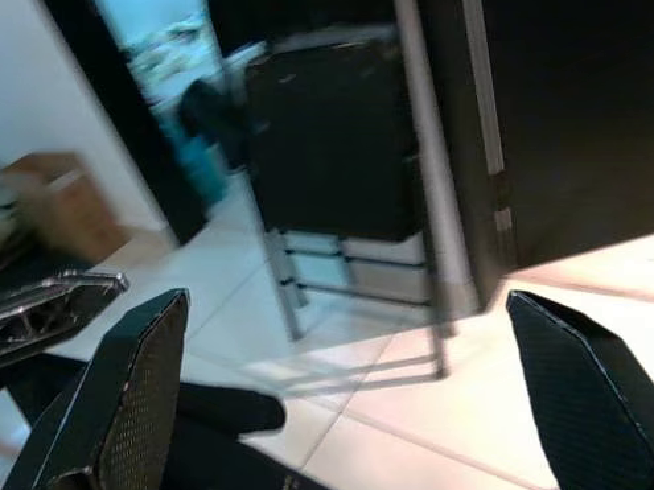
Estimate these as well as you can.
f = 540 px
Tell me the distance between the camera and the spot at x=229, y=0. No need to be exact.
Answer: 37 inches
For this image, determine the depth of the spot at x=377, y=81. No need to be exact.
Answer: 34 inches
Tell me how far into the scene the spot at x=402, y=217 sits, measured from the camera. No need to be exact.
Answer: 37 inches
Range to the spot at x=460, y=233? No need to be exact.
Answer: 42 inches
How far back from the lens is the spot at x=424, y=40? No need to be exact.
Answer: 34 inches
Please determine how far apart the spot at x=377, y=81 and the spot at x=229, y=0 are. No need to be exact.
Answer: 12 inches
